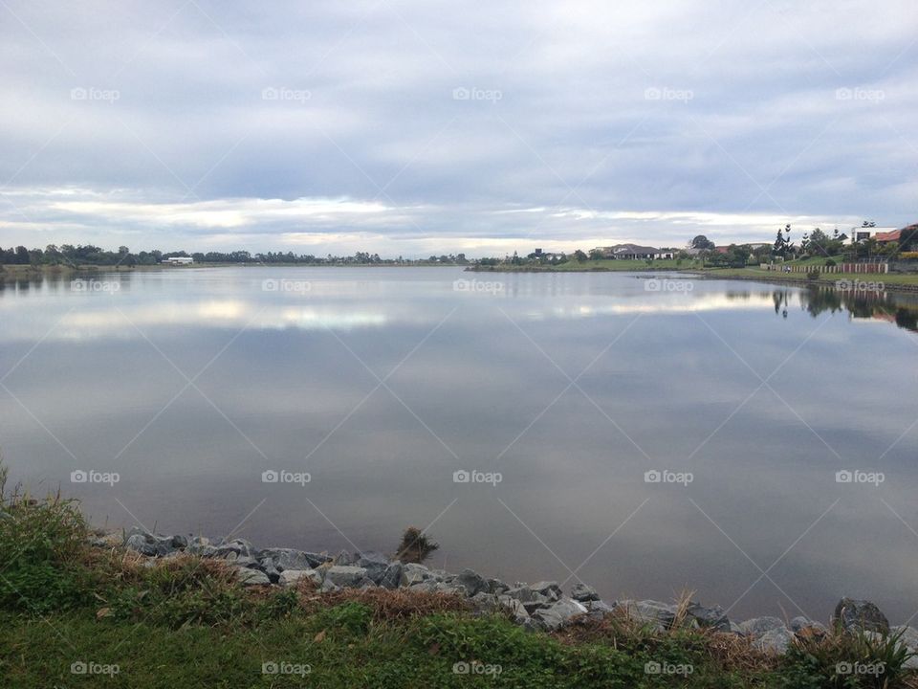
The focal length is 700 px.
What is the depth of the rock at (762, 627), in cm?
573.8
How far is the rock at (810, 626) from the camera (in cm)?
541.8
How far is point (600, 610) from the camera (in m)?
5.789
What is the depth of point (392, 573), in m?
6.082
